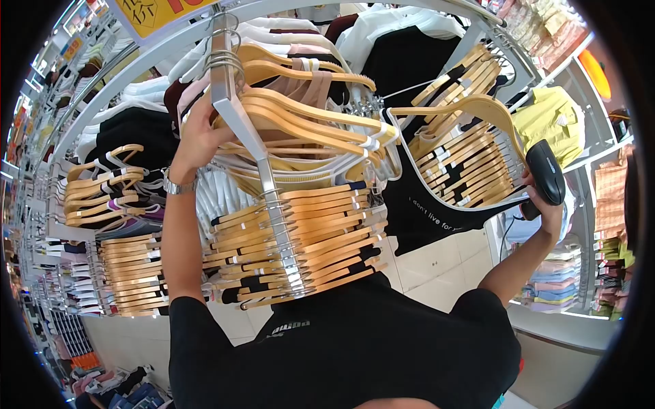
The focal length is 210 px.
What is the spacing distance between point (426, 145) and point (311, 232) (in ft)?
1.352

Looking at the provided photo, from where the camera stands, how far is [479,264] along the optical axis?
130.2cm

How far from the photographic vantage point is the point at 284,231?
0.282 metres

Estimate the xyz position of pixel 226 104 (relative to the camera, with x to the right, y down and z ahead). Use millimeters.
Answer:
(-84, -87, 157)

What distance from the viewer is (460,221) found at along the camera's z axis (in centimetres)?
41.3

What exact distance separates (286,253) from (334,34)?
797mm

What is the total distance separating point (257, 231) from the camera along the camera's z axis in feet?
1.273

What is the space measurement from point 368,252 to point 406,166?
0.208 metres

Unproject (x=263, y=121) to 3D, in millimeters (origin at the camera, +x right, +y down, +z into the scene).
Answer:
(-76, -110, 258)

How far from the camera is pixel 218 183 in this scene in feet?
2.178

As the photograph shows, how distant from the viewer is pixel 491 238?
4.285ft

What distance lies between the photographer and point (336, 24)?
0.573 metres

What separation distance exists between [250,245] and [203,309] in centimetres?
15.5

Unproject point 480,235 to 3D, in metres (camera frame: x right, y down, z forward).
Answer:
(1.346, 0.273, 1.364)

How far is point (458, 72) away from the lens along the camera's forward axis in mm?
317

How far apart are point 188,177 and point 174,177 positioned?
0.070ft

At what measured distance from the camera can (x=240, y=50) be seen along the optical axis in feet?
0.843
